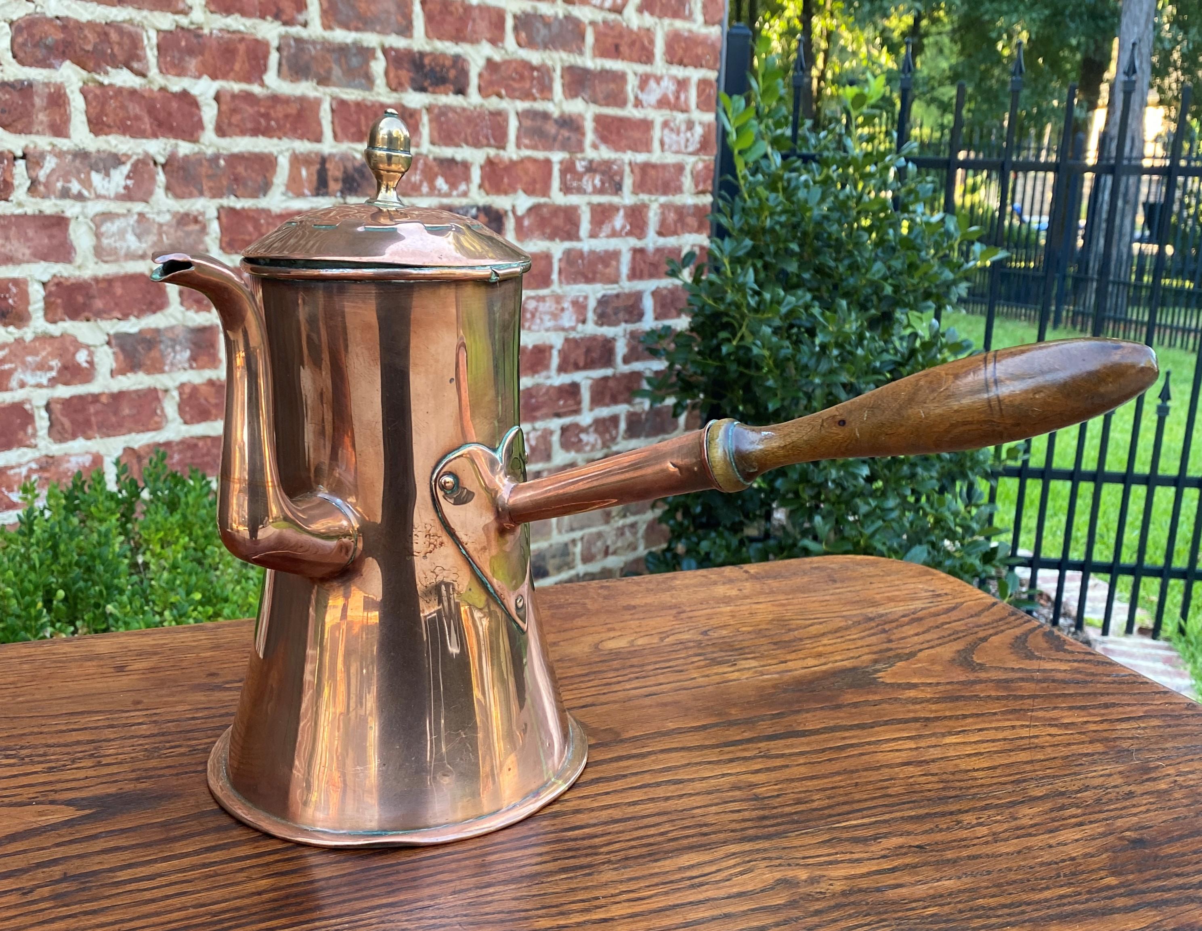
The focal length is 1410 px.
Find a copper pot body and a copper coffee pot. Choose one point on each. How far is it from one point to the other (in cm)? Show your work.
Copper pot body: at (411, 603), depth ~ 50.0 cm
Copper coffee pot: at (456, 507), depth ~ 50.3 cm
Gap across the image ~ 3.8 cm
Depth gap = 50.3 - 50.0 = 0.3 cm
Straight-line distance = sqrt(gap across the image**2 + depth gap**2) = sqrt(3.8**2 + 0.3**2) = 3.8 cm
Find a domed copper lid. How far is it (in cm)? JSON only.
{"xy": [385, 232], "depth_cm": 48.1}
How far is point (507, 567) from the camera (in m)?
0.52
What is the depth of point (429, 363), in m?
0.49
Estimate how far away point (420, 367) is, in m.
0.49
